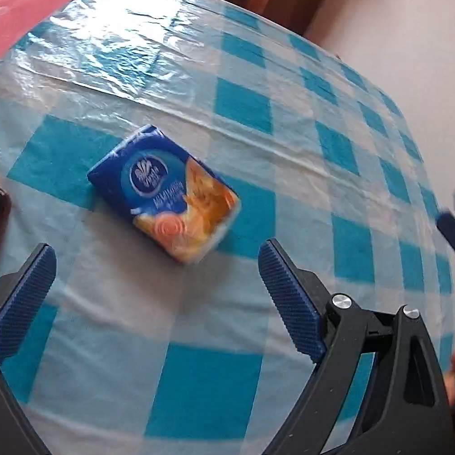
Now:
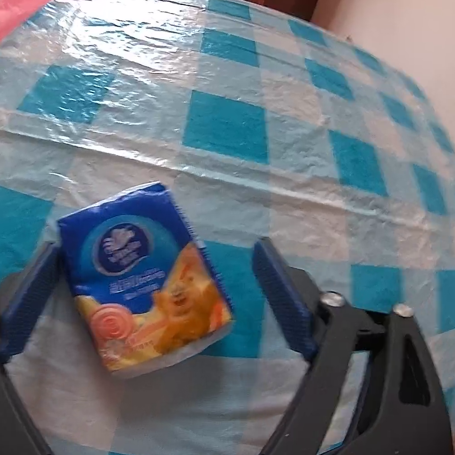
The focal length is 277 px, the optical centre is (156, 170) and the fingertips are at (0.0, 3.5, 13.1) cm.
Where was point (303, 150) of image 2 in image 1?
[296, 131]
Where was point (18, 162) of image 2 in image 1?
[89, 107]
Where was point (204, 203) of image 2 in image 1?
[231, 152]
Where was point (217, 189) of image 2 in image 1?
[238, 145]
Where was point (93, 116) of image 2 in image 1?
[146, 83]
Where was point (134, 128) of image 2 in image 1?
[178, 96]
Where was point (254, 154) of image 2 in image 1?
[262, 127]
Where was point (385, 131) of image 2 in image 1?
[360, 131]
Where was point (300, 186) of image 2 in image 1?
[294, 154]
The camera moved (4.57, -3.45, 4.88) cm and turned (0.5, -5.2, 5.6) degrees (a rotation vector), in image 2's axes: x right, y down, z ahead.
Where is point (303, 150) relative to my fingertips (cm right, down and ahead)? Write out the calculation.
Same point in image 1: (296, 131)
Lens distortion: too large to triangulate
Depth ≈ 17.5 cm
Right of the camera ≈ 10.3 cm
Down from the camera ≈ -1.4 cm
From the fingertips = (right, down, depth) − fingertips = (10.3, -1.4, 17.5) − (0.0, 3.5, 13.1) = (10.3, -4.9, 4.4) cm
If I closed now, would that point be between the fingertips? no
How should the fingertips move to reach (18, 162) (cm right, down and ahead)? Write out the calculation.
Same point in image 1: (89, 107)
Lens distortion: too large to triangulate
Depth ≈ 14.7 cm
Right of the camera ≈ -8.0 cm
Down from the camera ≈ -0.4 cm
From the fingertips = (right, down, depth) − fingertips = (-8.0, -0.4, 14.7) − (0.0, 3.5, 13.1) = (-8.0, -3.9, 1.6) cm
If I closed now, would that point be between the fingertips? no
